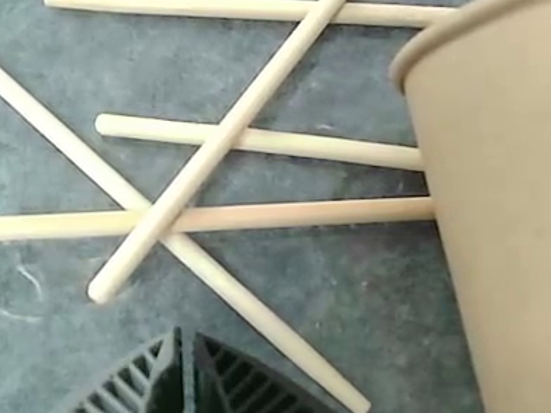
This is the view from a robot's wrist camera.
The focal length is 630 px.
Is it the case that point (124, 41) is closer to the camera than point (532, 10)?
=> No
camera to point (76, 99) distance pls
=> Approx. 16.9 centimeters
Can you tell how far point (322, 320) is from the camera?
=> Approx. 15.4 centimeters
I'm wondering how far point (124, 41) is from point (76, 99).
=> Approx. 2.1 centimeters
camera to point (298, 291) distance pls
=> Approx. 15.6 centimeters
